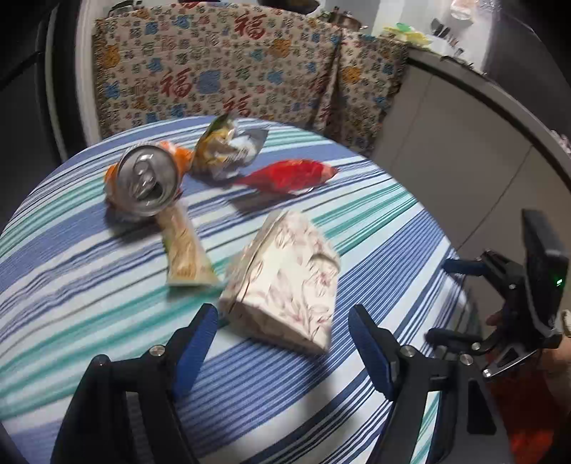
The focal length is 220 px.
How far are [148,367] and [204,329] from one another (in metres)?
0.038

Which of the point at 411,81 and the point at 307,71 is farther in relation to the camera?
the point at 307,71

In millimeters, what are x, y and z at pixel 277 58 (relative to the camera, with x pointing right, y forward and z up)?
(-19, 635, 739)

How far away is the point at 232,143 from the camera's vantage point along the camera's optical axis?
210 millimetres

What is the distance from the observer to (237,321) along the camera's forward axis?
0.424 feet

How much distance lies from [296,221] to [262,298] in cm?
6.1

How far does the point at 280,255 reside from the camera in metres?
0.133

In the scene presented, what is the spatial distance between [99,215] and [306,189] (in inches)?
9.71

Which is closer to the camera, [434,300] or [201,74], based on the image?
[434,300]

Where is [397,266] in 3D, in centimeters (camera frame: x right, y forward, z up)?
(12.0, 20.3, -2.3)

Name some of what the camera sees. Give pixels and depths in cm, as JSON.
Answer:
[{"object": "white wall", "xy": [446, 161], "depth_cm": 56.6}, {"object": "patterned cloth", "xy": [221, 71], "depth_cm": 60.2}, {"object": "red wrapper", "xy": [289, 177], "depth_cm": 22.4}, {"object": "crushed orange can", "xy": [146, 178], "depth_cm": 14.6}, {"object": "beige wrapper", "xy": [184, 250], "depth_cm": 15.3}, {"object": "flattened floral tissue box", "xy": [286, 282], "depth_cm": 12.6}]

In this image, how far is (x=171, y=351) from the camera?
2.81 inches

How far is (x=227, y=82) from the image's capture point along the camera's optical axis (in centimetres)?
65.2

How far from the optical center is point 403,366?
0.064 meters

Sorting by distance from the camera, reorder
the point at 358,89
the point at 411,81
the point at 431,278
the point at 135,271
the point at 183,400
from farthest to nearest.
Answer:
the point at 358,89, the point at 411,81, the point at 431,278, the point at 135,271, the point at 183,400

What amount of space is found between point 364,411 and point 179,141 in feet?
1.384

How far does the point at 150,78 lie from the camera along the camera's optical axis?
48.2 cm

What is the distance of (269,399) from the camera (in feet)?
0.365
